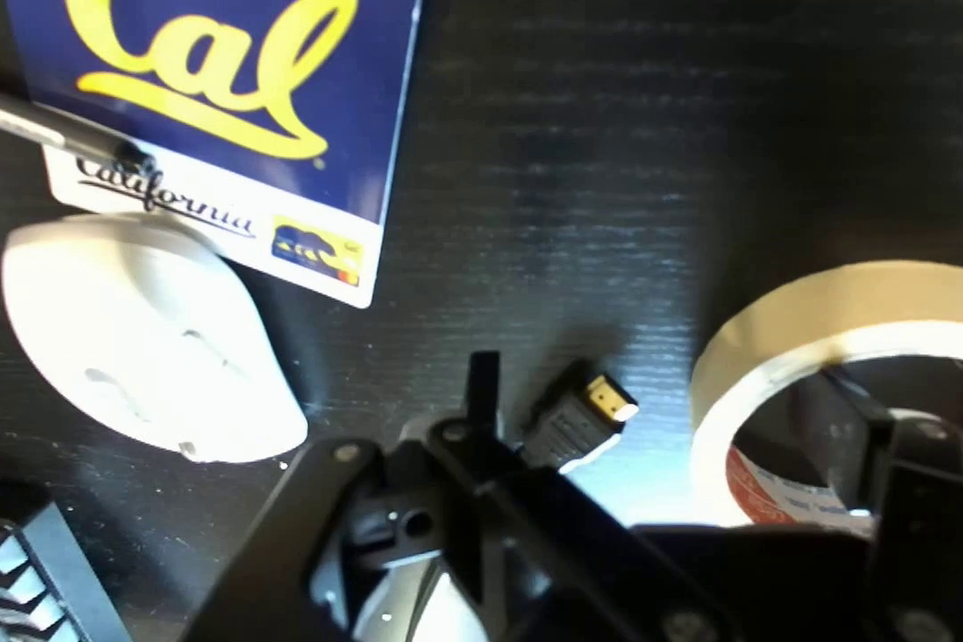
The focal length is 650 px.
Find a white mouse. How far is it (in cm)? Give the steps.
Location: (136, 331)
Endpoints: (52, 385), (250, 296)
Size in pixels = sqrt((250 - 52)^2 + (385 - 296)^2) = 217 px
Physical size: about 6.4 cm
Depth = focal length * physical size / size in pixels = 650 * 6.4 / 217 = 19.2 cm
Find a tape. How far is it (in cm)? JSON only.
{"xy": [893, 299], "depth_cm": 15.2}
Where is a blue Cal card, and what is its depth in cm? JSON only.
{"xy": [226, 126], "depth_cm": 16.3}
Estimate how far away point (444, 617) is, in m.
0.300
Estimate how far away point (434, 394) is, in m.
0.215
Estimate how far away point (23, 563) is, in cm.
28.0
